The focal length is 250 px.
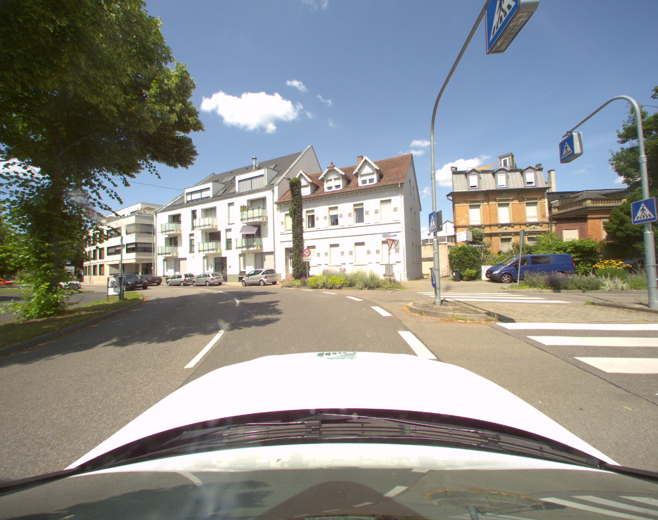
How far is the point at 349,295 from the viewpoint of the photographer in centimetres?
1180

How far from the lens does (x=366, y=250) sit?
22.5 metres

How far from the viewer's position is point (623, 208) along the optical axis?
20560 millimetres

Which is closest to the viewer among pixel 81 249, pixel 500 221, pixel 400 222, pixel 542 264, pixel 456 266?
pixel 81 249

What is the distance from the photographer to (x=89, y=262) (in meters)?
8.71

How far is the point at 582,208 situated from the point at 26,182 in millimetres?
35430

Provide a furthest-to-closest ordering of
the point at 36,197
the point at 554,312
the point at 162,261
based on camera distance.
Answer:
the point at 162,261 → the point at 36,197 → the point at 554,312

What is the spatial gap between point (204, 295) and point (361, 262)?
13264 millimetres

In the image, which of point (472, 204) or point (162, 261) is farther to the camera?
point (162, 261)

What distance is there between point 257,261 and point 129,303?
16872mm

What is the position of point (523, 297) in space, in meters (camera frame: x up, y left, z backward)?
(-1.49, -7.29, -9.44)

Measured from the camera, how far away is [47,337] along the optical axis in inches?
219

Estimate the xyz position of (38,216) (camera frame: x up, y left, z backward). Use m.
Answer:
(1.35, 9.64, -8.05)

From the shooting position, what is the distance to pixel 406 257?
21.2 meters

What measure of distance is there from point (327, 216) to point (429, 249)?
87.1 ft

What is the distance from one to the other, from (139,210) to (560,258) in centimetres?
5276

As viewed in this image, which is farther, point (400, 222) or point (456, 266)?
point (400, 222)

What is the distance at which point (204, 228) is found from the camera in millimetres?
30127

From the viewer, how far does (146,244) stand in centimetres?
3989

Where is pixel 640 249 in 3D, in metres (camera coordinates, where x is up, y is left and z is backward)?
(0.70, -23.87, -19.17)

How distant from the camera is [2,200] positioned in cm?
768

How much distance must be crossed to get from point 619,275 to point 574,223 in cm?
1465

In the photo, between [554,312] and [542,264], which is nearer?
[554,312]
